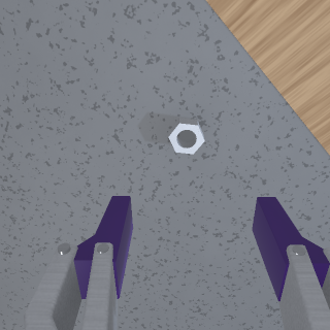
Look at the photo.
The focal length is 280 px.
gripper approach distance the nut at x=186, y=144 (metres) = 0.10
